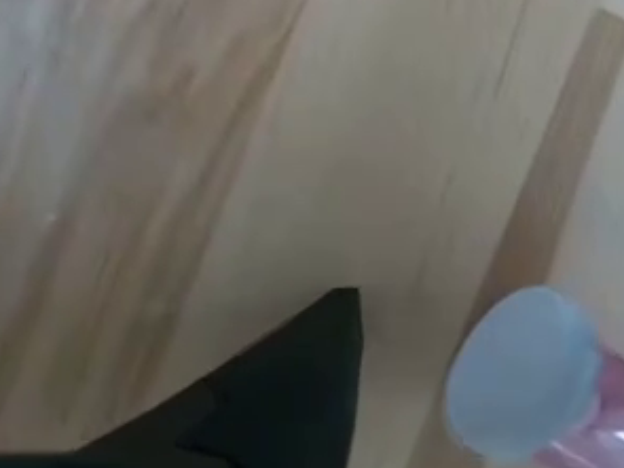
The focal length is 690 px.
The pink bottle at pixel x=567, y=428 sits 11.5 cm from the camera.
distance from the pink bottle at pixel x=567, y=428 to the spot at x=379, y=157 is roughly 5.7 cm
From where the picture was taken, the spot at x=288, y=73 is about 10.4 cm away.
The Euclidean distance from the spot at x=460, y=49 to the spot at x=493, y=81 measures 0.8 cm.
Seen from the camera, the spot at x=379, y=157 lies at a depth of 10.8 cm.
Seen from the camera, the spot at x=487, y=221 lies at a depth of 11.2 cm.
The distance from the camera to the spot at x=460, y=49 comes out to 10.6 cm.
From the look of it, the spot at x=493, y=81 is 10.8 cm from the camera.
